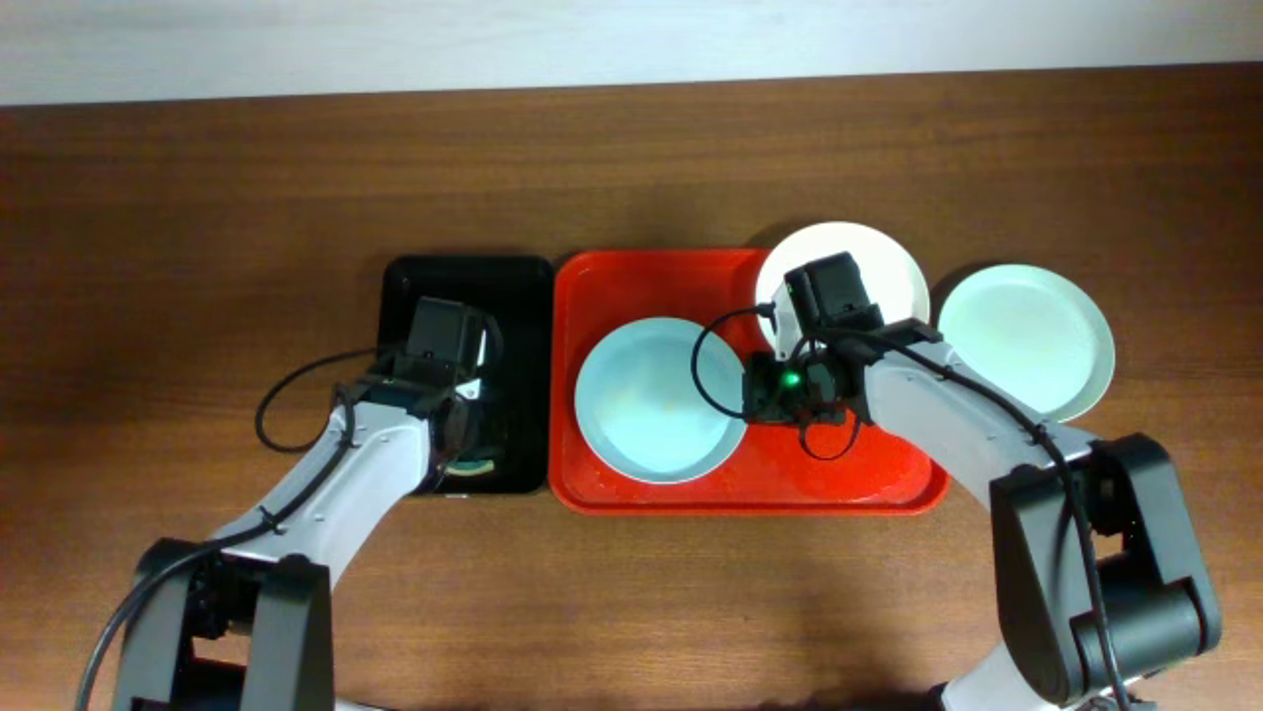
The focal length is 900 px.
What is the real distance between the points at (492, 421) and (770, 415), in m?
0.254
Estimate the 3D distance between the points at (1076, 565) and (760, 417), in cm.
37.9
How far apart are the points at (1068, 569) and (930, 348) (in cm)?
21.3
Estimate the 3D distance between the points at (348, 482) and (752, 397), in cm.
40.2
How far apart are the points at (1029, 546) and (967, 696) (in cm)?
24.2
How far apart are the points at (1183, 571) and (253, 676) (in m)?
0.472
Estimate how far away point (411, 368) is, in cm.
70.1
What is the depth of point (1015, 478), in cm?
47.7
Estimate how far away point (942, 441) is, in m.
0.576
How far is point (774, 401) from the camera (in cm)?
82.9
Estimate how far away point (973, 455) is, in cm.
53.8
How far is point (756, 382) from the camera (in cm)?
82.6
